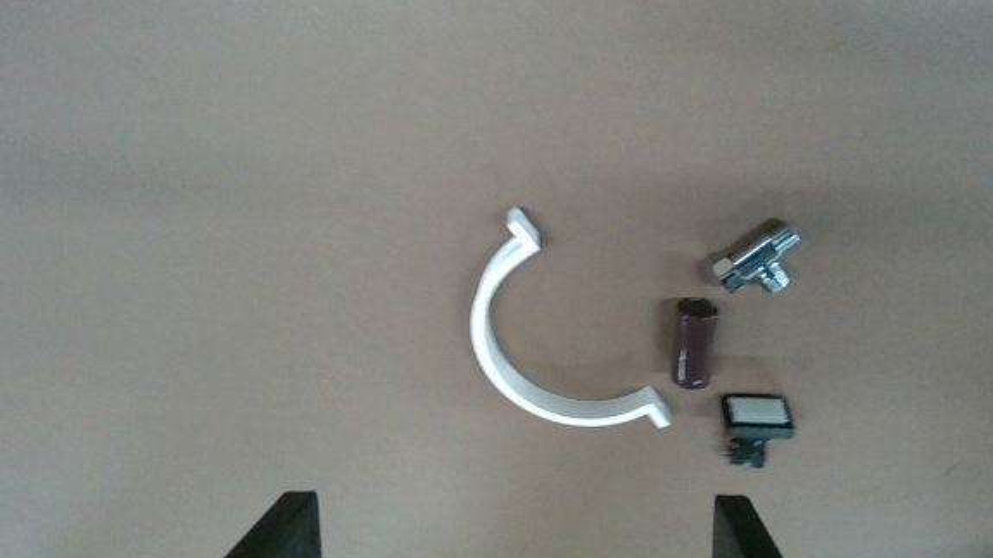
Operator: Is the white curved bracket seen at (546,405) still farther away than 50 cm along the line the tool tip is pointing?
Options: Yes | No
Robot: No
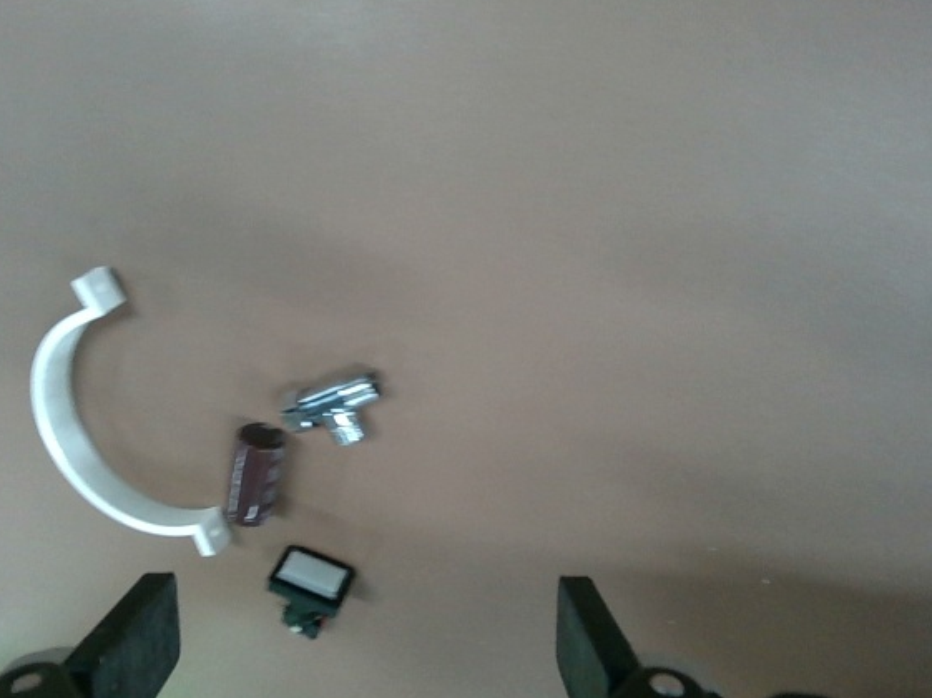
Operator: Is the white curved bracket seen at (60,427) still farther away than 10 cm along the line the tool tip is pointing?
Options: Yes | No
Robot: Yes
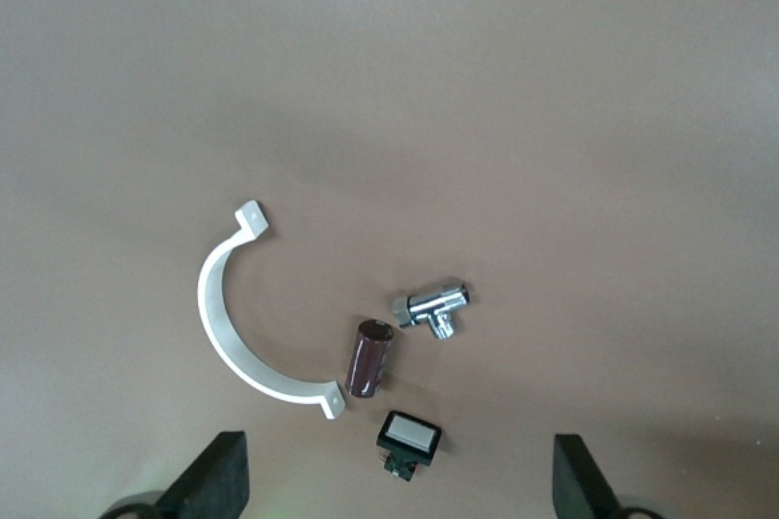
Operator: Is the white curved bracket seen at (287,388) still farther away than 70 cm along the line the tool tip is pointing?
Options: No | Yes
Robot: No
